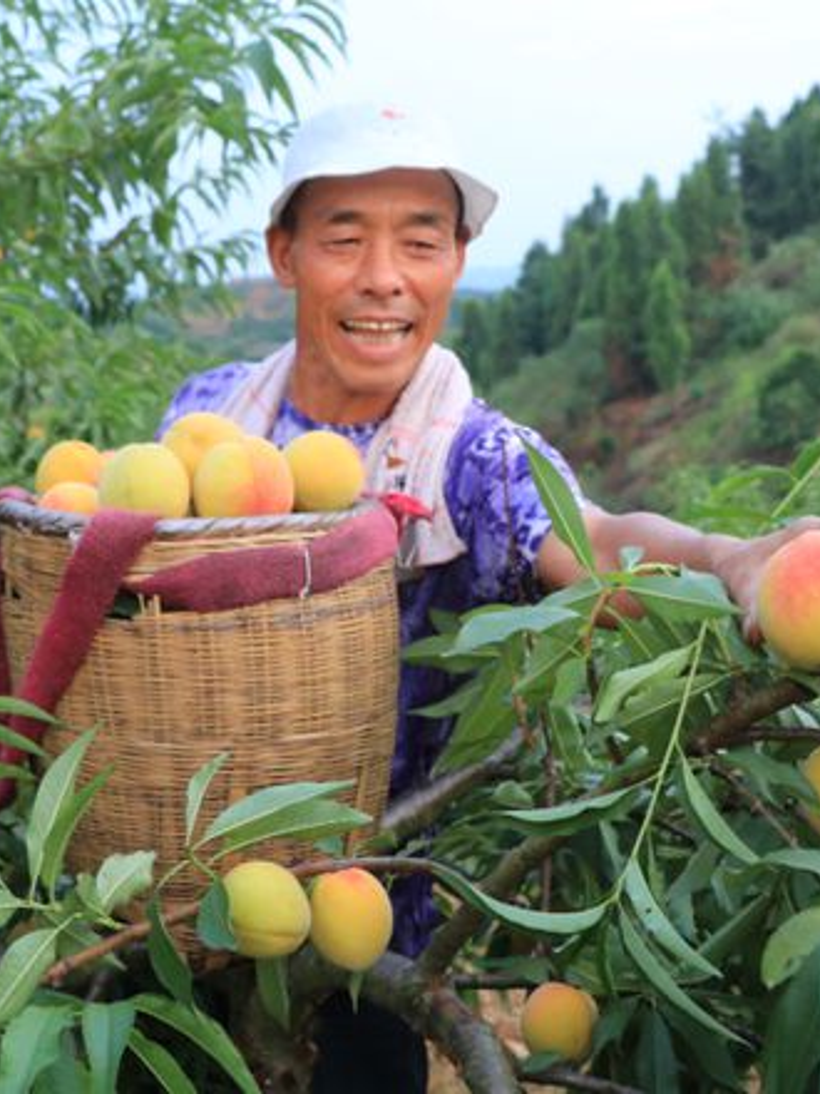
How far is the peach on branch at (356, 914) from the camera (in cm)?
110.8
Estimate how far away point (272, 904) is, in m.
1.048
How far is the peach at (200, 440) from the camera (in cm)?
132.5
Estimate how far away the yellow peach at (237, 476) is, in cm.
124.8
